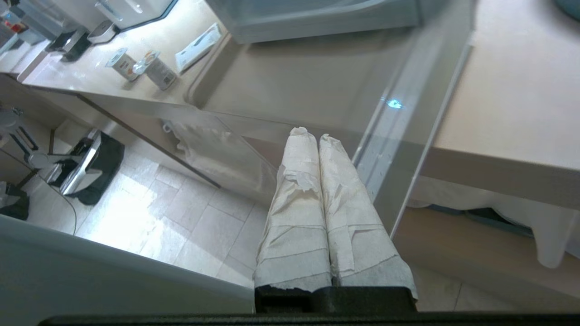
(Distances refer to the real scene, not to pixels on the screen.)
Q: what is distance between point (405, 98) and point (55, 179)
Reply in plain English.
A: The distance from point (405, 98) to point (55, 179) is 3.03 m.
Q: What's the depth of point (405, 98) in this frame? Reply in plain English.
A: The depth of point (405, 98) is 0.32 m.
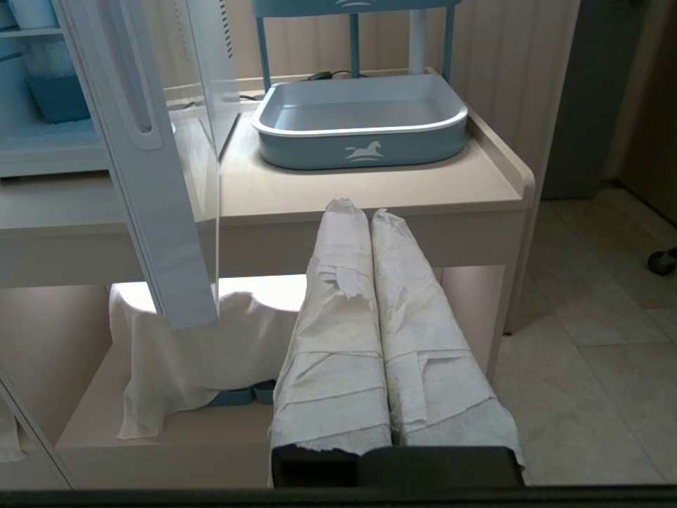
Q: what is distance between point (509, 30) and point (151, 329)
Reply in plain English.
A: The distance from point (509, 30) to point (151, 329) is 1.04 m.
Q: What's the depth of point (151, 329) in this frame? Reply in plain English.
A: The depth of point (151, 329) is 0.84 m.
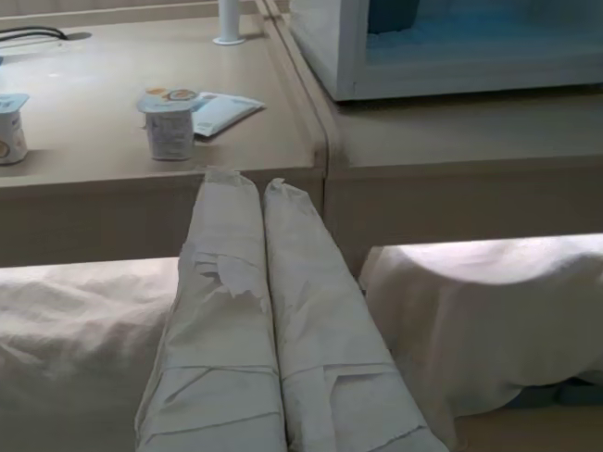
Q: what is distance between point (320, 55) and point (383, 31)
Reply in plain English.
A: The distance from point (320, 55) to point (383, 31) is 0.10 m.
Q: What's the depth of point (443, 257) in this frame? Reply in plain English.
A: The depth of point (443, 257) is 0.91 m.
